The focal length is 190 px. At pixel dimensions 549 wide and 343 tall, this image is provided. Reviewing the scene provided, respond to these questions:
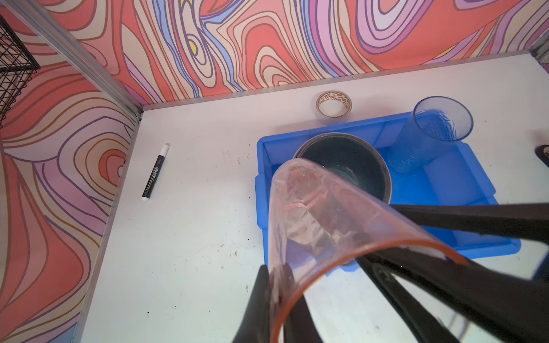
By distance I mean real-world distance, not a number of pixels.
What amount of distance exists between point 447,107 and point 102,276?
0.743 meters

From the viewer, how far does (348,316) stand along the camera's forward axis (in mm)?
334

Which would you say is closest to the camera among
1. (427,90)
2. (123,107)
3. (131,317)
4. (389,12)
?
(131,317)

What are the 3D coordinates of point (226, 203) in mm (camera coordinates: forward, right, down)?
(445, -115, 77)

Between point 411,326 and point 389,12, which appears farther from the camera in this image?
point 389,12

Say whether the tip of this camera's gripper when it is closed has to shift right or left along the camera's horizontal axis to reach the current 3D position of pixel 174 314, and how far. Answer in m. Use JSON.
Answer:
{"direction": "left", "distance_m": 0.194}

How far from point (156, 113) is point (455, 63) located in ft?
2.922

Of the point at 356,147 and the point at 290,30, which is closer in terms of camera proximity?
the point at 356,147

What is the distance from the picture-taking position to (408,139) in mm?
344

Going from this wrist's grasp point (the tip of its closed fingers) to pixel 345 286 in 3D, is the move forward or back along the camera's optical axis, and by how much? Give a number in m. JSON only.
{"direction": "forward", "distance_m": 0.259}

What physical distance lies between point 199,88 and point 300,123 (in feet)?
1.104

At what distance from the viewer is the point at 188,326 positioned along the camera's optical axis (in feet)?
1.171

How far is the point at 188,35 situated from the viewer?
46.9 cm

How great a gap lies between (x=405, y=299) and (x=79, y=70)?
738 mm

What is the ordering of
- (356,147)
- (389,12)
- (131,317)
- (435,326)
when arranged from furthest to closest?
(389,12) > (131,317) > (356,147) > (435,326)

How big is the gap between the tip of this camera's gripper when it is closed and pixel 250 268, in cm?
32.4

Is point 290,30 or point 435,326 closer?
point 435,326

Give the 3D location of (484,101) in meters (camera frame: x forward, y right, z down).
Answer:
(0.475, 0.514, -0.154)

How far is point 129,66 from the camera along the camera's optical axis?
524 mm

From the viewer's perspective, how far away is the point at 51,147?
411 mm

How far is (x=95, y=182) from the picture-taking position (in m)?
0.497

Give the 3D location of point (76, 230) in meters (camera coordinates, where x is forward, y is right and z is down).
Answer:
(0.445, -0.462, 0.135)

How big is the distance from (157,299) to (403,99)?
713mm

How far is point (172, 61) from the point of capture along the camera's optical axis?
1.704ft

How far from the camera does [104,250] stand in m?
0.437

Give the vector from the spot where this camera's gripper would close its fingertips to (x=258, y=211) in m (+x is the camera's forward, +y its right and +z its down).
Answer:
(0.235, -0.029, 0.019)

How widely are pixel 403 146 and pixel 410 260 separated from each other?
0.350 meters
